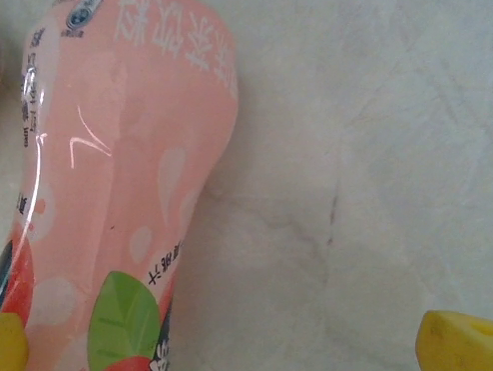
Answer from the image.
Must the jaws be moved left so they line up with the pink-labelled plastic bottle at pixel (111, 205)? yes
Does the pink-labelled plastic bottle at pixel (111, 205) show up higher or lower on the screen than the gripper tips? higher
